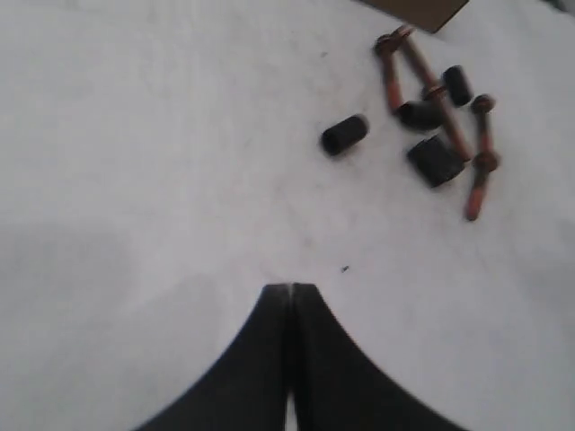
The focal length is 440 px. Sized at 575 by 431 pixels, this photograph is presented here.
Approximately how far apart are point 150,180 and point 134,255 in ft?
0.16

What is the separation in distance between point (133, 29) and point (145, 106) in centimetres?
7.2

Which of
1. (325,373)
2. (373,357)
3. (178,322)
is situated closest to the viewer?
(325,373)

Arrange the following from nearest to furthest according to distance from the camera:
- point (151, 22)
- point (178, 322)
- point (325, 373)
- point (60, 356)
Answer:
point (325, 373)
point (60, 356)
point (178, 322)
point (151, 22)

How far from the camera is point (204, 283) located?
0.24 meters

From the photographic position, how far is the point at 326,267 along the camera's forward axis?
29.6cm

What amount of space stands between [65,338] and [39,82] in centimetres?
14.3

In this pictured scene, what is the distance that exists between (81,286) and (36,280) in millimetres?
18

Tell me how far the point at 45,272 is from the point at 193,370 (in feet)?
0.26

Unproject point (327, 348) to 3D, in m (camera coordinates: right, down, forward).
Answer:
(0.007, 0.029, 0.084)

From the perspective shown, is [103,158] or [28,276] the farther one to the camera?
[103,158]

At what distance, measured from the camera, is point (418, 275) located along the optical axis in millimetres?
327

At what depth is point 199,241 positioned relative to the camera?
0.25m

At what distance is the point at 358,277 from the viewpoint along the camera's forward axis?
302 mm

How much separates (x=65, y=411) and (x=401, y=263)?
229 millimetres

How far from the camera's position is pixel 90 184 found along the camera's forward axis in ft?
0.76

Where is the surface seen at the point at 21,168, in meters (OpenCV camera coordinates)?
(-0.128, -0.013, 0.215)

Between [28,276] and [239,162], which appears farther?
[239,162]

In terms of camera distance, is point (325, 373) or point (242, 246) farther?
point (242, 246)

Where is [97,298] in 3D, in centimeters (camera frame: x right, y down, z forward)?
(-8.6, 4.6, 20.2)

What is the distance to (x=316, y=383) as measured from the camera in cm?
7.4

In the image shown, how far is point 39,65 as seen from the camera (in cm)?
25.3

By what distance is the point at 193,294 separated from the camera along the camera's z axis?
0.23m
